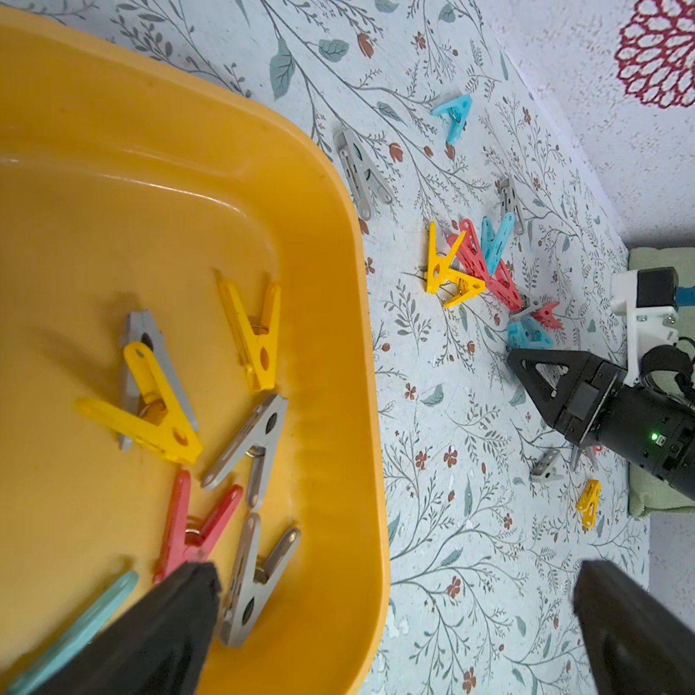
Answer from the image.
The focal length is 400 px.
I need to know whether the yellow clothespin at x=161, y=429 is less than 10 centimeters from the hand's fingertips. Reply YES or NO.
NO.

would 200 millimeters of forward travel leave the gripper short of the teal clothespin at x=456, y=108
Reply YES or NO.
YES.

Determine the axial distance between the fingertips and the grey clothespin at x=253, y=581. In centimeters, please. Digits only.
7.1

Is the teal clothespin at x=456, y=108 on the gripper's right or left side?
right

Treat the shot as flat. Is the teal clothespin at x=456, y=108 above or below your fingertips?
Above.

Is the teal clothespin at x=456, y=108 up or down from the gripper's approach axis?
up

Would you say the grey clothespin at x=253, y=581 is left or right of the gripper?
left

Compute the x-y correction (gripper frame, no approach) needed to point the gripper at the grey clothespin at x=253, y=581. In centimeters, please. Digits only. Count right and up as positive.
(-7.7, -9.9)

